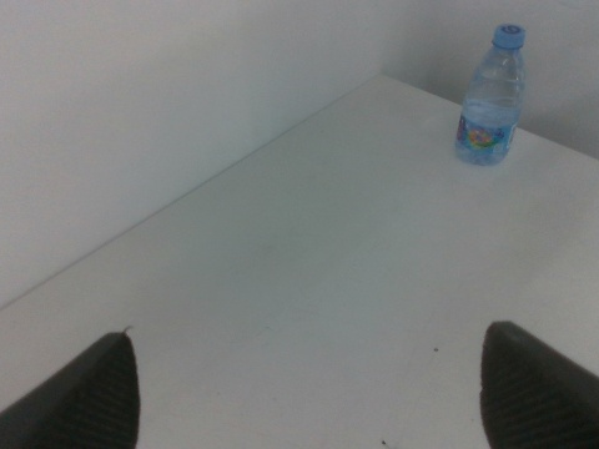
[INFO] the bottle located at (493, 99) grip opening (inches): 2.4
